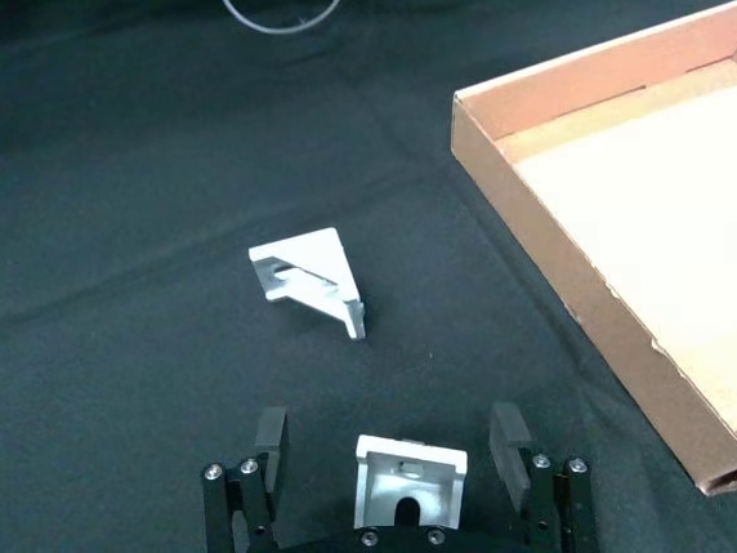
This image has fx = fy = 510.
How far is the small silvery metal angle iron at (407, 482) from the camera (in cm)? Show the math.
True span ≈ 3.5 cm
Opposite edges: (357, 481), (463, 485)
Apparent span = √((463 − 357)² + (485 − 481)²) = 106 px
Distance from the camera = focal length × true span ÷ apparent span = 510 × 3.5 ÷ 106 = 16.8 cm
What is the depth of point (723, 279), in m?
0.231
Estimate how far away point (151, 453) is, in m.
0.210
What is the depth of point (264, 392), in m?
0.221
